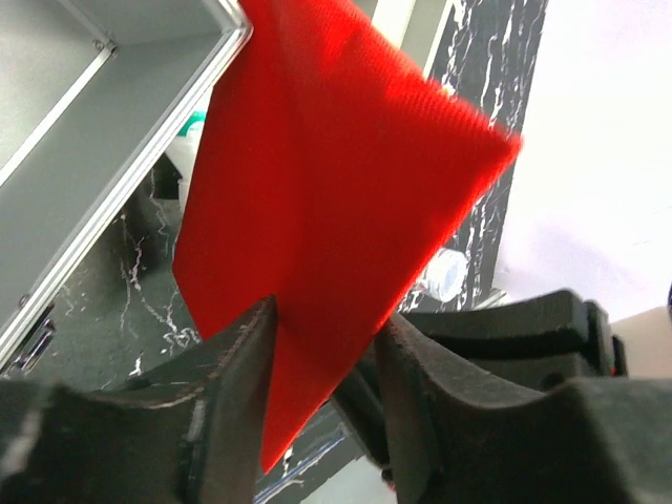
The direct distance between the surface at <627, 125> and the surface at <452, 89> works out to 306 millimeters.
The range from the camera to the surface at <322, 373> is 138 millimeters.
Of the surface at <545, 221> and the surface at <627, 125>, the one with the larger depth is the surface at <545, 221>.
The straight-line distance between the surface at <322, 373> and the surface at <374, 460> is 69 millimeters.
The surface at <374, 460> is at a depth of 179 millimeters.
